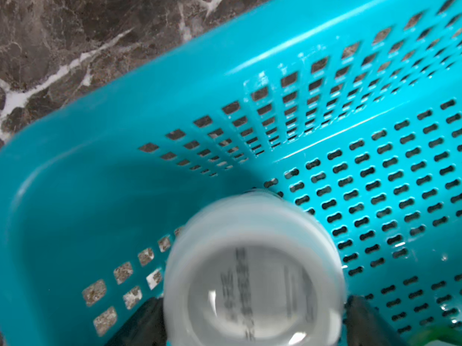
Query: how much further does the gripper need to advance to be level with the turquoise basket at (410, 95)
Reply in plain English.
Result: Along where the gripper points, the separation between its tips and the turquoise basket at (410, 95) is 9.0 centimetres.
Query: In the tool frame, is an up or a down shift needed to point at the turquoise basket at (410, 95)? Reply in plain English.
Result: For pointing at the turquoise basket at (410, 95), the required vertical shift in gripper coordinates is up.
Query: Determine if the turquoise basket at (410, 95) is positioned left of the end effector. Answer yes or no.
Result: No
